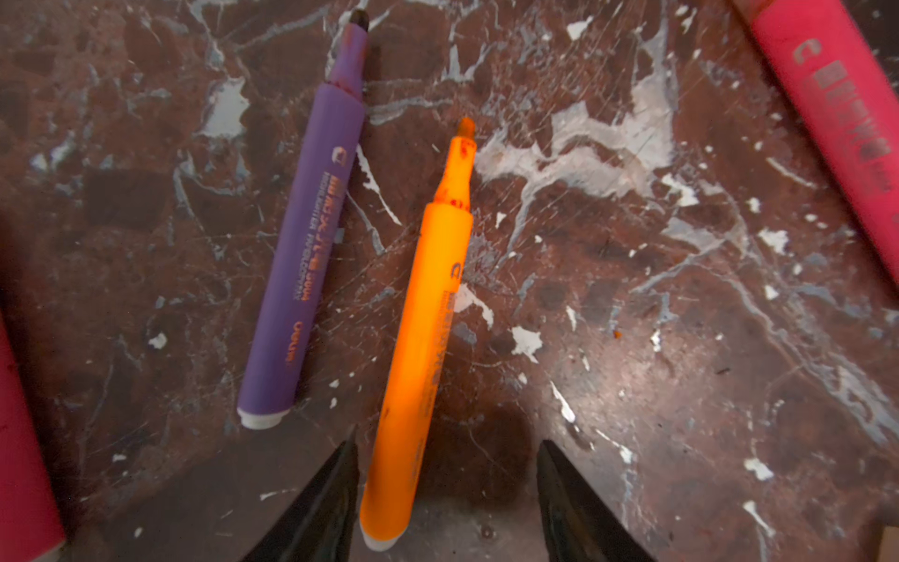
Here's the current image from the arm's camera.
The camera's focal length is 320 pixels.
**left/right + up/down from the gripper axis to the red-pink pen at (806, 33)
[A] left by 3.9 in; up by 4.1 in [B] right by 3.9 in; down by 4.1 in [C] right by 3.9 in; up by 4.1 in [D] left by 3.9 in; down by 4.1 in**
C

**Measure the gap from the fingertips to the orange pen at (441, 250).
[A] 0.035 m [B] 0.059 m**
B

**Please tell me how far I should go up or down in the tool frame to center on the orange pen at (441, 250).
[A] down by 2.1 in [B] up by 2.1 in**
B

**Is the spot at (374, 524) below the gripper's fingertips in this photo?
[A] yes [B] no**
A

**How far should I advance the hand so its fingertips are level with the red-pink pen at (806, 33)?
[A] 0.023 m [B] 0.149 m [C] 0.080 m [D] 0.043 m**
D

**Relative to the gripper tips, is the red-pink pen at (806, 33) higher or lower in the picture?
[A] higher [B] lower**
A

